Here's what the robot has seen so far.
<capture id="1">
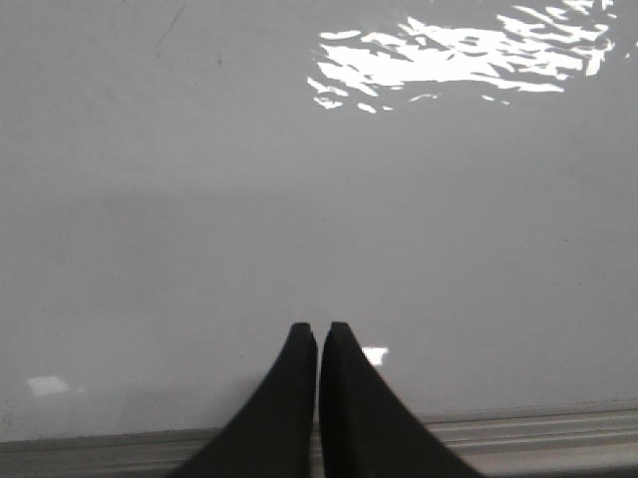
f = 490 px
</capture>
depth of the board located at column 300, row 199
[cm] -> About 14.9 centimetres
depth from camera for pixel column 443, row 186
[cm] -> About 15.1 centimetres
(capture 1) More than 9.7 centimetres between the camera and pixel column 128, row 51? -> Yes
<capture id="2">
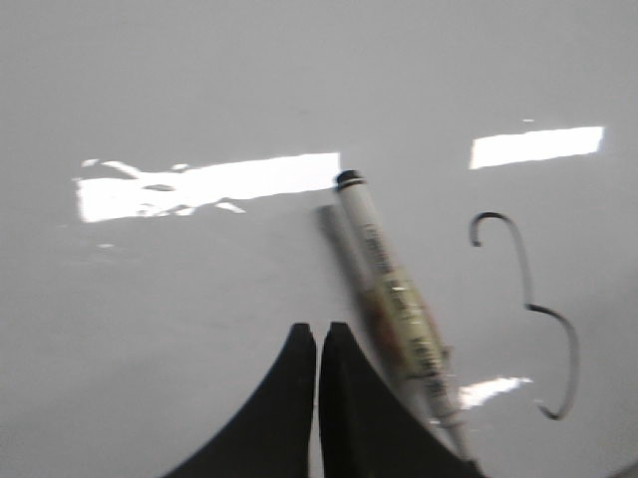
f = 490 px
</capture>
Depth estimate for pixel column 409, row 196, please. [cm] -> About 25.3 centimetres
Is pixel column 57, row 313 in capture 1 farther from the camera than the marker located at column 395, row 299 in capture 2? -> No
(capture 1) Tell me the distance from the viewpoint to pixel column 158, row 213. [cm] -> About 14.7 centimetres
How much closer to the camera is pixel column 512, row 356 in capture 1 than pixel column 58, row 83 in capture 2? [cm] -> 6.0 centimetres
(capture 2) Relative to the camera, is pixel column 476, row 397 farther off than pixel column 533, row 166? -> No
